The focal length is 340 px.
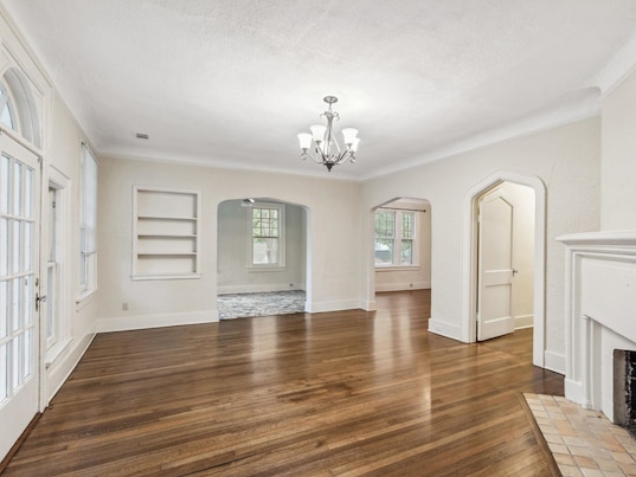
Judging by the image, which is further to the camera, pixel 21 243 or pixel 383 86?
pixel 383 86

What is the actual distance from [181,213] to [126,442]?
13.6ft

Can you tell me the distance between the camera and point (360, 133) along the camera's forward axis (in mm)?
4351

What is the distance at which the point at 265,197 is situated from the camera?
6.45 metres

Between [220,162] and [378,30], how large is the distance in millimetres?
4357

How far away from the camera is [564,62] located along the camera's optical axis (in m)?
2.53

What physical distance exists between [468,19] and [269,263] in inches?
326

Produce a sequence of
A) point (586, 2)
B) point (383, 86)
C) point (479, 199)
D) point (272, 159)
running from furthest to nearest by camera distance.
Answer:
1. point (272, 159)
2. point (479, 199)
3. point (383, 86)
4. point (586, 2)

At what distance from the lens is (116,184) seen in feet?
18.0

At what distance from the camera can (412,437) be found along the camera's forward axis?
7.77ft

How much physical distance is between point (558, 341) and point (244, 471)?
3.41m

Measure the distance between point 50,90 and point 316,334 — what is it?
412 cm

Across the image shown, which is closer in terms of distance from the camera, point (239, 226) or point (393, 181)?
point (393, 181)

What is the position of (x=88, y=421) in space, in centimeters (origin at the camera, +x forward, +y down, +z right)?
(272, 140, -174)

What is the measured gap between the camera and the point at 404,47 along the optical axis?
242cm

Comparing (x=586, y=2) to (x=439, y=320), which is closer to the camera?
(x=586, y=2)

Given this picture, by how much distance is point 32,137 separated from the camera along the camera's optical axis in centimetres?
276

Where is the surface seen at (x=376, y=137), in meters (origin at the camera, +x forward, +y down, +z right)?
(4.54, -1.36, 0.79)

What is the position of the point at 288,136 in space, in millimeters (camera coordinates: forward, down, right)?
(4610, -1369, -384)

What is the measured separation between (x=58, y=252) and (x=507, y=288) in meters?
5.64

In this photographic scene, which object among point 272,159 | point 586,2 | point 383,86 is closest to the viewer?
point 586,2

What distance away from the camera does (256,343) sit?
4.73m

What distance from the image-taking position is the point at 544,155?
12.1ft
